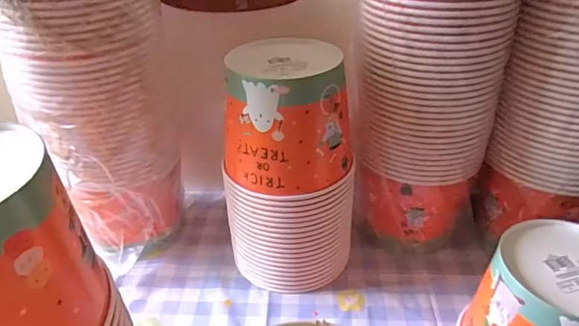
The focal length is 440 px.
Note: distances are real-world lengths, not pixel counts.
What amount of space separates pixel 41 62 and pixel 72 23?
2.06 inches

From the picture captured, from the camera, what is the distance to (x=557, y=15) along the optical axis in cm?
42.2

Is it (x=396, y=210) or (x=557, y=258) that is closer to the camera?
(x=557, y=258)

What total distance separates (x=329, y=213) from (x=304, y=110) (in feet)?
0.504

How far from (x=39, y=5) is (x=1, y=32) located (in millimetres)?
63

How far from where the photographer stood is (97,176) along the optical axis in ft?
1.681

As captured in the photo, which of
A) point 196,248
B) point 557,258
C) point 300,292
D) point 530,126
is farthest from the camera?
point 196,248

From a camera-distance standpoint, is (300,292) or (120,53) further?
(300,292)

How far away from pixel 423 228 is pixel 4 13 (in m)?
0.528

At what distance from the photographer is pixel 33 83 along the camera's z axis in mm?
457

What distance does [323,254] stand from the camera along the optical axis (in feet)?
1.843

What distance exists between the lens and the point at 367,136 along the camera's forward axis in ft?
1.792

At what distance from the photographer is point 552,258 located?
1.442ft

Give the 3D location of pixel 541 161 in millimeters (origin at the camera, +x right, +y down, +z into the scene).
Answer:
(286, -1, 504)

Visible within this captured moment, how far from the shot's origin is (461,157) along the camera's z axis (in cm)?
51.7

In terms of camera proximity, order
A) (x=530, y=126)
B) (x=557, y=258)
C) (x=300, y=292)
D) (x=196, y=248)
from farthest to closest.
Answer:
(x=196, y=248) → (x=300, y=292) → (x=530, y=126) → (x=557, y=258)

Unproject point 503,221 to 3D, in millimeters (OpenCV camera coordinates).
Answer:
(282, 77, 584)

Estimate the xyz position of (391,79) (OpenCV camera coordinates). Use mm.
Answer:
(110, -90, 479)

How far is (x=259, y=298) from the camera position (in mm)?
569

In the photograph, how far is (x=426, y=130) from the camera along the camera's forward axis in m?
0.489

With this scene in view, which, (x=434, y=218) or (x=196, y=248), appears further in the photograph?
(x=196, y=248)

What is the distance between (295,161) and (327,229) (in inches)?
4.84

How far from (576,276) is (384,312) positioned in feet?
0.698
